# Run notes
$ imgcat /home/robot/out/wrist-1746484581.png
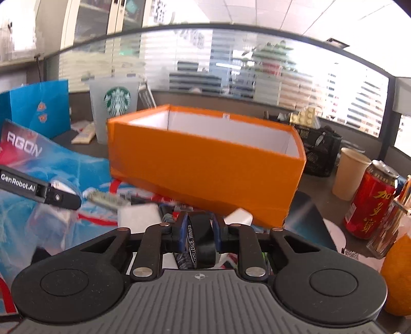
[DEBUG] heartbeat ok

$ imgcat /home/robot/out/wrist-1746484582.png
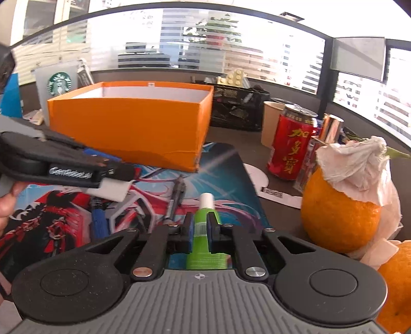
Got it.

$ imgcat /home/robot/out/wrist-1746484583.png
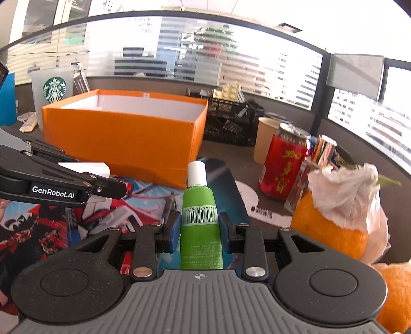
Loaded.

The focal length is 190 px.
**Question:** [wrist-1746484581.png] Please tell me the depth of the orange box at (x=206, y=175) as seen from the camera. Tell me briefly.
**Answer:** It's roughly 24 cm from the lens.

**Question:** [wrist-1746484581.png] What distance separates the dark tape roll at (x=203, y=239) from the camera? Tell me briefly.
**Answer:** That's 11 cm.

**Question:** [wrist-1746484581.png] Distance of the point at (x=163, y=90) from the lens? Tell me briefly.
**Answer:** 55 cm from the camera.

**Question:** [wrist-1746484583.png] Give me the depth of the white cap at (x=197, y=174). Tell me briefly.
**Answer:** 16 cm from the camera.

